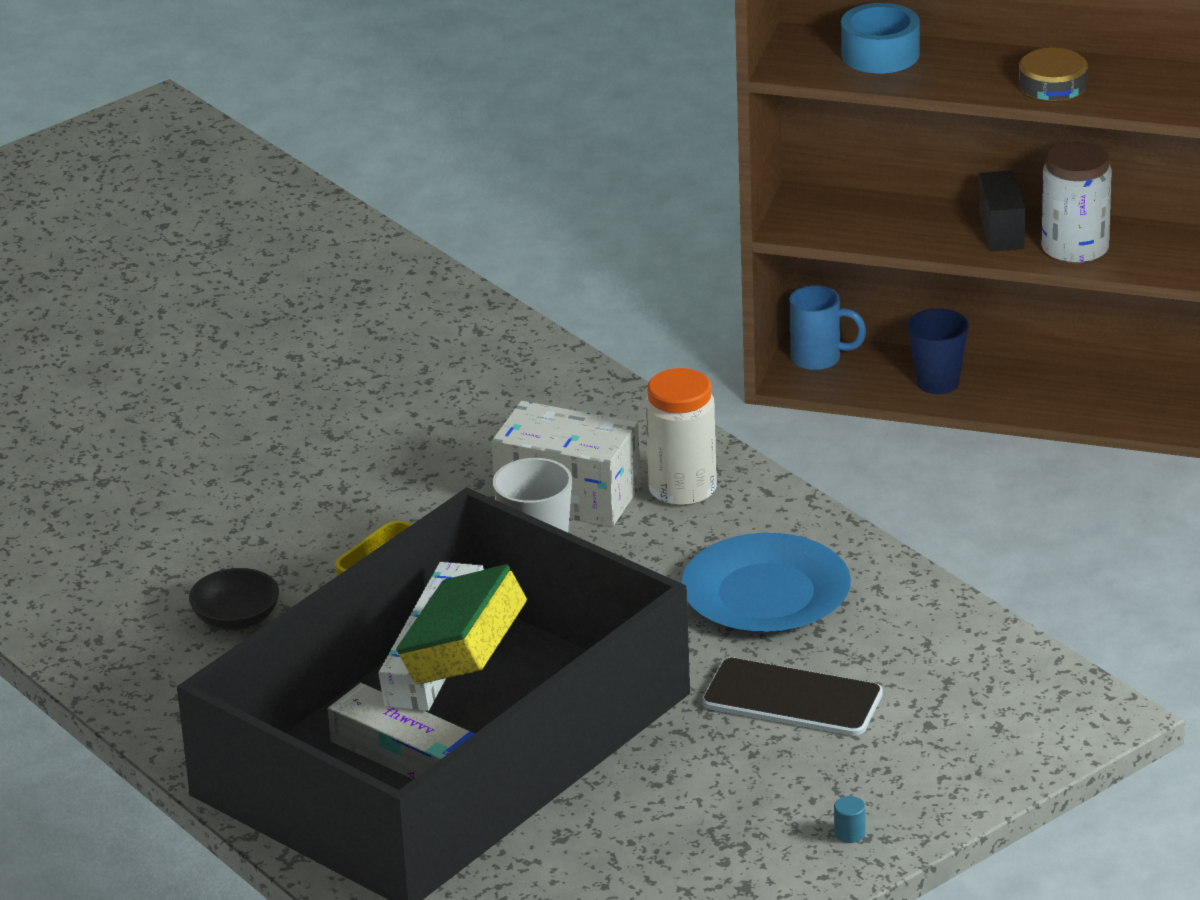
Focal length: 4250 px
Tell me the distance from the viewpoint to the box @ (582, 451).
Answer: 404 cm.
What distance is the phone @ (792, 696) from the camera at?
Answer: 381 cm.
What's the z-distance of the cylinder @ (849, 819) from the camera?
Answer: 364 cm.
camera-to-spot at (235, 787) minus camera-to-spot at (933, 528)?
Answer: -169 cm.
